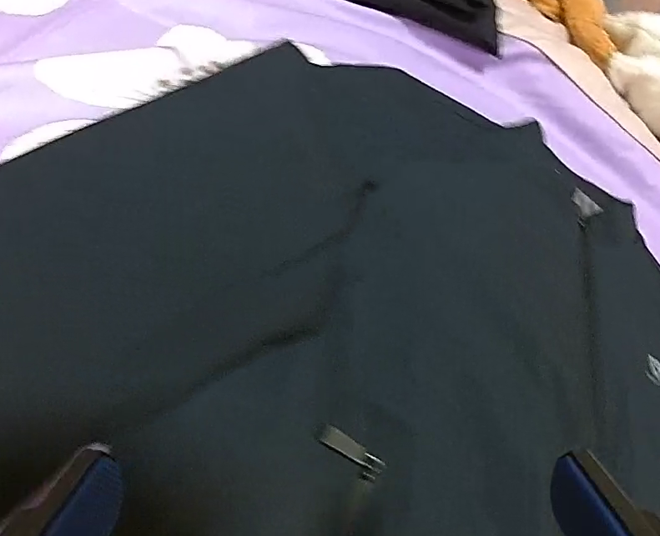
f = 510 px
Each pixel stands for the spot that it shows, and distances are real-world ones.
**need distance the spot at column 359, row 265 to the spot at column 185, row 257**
approximately 9 cm

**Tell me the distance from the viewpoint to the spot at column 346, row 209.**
approximately 27 cm

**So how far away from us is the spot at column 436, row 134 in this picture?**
approximately 38 cm

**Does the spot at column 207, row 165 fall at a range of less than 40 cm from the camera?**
yes

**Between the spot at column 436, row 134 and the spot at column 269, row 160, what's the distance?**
approximately 17 cm

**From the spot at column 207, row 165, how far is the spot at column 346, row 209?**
approximately 8 cm

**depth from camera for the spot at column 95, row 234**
approximately 19 cm

